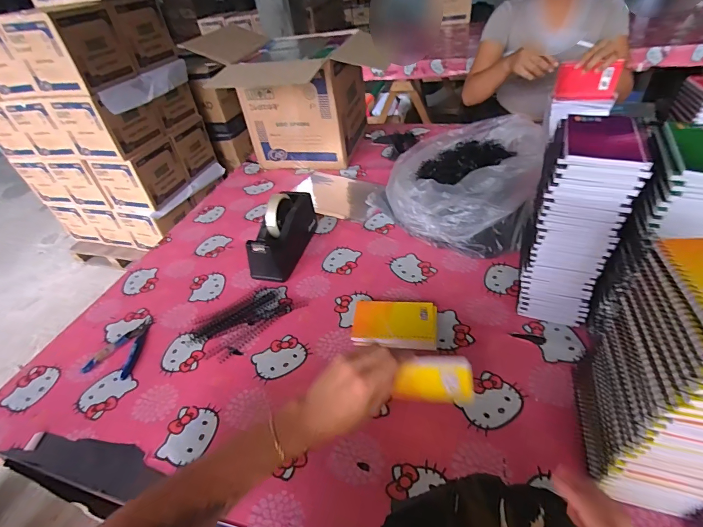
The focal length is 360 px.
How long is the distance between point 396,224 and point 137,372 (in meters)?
0.580

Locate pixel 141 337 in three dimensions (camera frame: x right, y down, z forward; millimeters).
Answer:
(-377, 133, 655)

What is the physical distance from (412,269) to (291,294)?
0.241 meters

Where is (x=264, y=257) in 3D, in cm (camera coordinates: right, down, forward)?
(-17.1, -1.2, 71.4)

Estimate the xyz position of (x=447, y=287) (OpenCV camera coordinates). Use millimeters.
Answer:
(177, 45, 673)

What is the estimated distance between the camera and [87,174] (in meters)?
2.036

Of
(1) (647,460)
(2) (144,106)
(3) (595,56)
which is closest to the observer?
(1) (647,460)

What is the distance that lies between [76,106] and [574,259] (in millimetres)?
2128

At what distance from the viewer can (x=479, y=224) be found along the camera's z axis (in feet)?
2.264

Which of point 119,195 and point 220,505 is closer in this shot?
point 220,505

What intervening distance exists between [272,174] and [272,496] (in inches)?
35.21

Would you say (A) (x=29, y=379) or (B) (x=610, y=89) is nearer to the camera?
(A) (x=29, y=379)

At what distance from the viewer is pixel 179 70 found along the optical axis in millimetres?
2144

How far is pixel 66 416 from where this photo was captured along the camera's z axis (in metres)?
0.560

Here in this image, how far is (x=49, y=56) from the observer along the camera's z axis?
1615 mm

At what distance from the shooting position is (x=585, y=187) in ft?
1.425

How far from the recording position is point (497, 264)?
2.296 ft

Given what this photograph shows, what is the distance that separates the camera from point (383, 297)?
67.9 centimetres

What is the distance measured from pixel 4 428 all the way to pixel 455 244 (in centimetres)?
80.7

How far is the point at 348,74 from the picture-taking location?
3.437ft

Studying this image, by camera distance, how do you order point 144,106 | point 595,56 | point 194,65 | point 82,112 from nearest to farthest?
point 595,56
point 82,112
point 144,106
point 194,65

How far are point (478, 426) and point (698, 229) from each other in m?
0.340

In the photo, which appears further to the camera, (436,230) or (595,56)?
(595,56)
